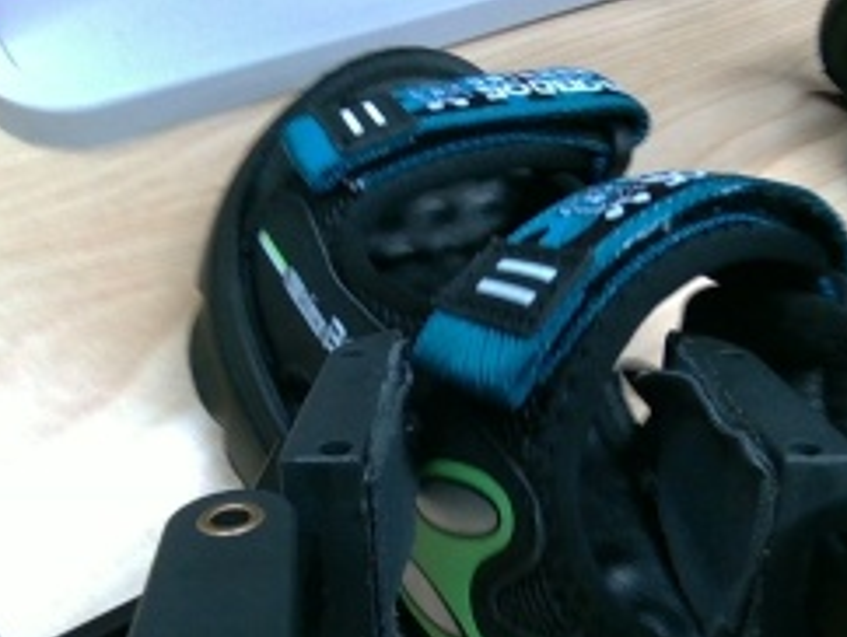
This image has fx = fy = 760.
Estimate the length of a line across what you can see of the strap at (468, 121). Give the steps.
True size ≈ 6.3 cm
Opposite edges: (289, 150), (628, 96)
Apparent size = sqrt((628 - 289)^2 + (150 - 96)^2) = 343 px
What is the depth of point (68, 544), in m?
0.142
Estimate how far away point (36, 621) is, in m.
0.134
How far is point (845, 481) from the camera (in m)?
0.077
